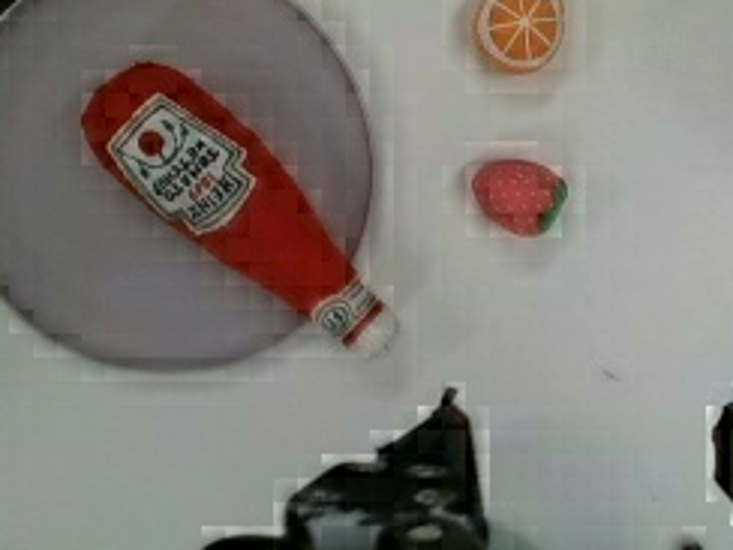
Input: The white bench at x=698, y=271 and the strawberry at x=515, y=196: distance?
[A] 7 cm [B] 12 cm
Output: B
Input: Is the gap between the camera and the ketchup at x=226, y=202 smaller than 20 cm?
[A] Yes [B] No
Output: B
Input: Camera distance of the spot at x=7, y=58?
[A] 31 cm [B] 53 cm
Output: B
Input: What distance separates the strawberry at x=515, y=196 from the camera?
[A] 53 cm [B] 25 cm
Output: A
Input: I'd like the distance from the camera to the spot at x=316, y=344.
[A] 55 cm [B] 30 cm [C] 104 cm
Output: A
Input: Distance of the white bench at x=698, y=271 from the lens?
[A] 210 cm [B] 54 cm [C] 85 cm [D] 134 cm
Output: B
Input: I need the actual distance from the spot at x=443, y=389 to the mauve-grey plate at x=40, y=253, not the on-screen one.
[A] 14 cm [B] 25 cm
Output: B
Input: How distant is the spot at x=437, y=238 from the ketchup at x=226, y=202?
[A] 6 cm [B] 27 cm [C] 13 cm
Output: C
